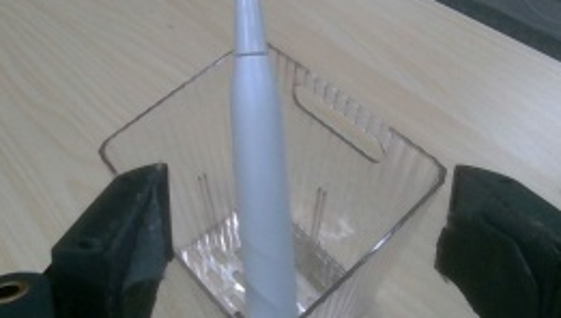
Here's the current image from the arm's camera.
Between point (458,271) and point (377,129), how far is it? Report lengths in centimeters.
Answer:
The distance is about 10 centimeters.
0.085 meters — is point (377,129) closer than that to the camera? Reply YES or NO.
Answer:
NO.
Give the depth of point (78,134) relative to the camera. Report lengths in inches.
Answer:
Somewhere near 13 inches.
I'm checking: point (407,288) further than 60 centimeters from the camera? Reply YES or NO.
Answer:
NO.
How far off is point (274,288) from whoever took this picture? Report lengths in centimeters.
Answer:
21 centimeters.
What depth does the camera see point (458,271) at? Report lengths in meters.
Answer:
Approximately 0.10 meters.
